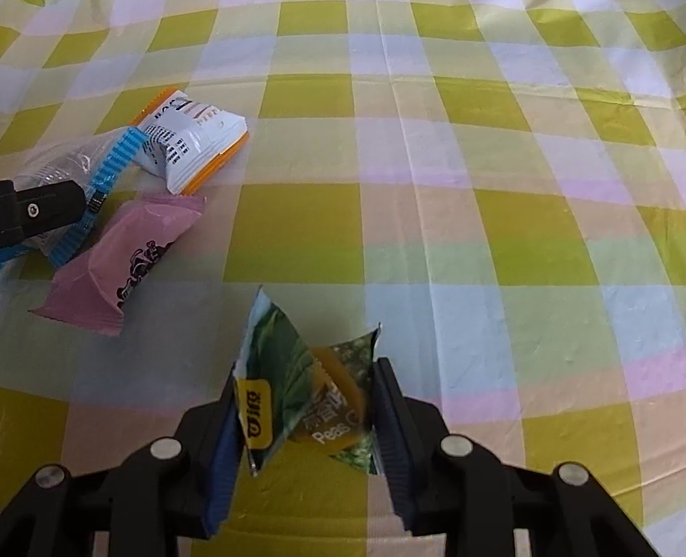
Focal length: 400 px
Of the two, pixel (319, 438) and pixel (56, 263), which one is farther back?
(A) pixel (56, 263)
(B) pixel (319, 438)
A

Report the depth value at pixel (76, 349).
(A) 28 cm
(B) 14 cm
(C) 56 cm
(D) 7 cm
B

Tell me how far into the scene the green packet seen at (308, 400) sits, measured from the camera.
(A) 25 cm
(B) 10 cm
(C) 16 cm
B

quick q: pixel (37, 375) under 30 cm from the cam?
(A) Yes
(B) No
A

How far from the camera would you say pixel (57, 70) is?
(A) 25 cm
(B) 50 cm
A

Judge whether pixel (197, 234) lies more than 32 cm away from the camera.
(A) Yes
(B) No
B

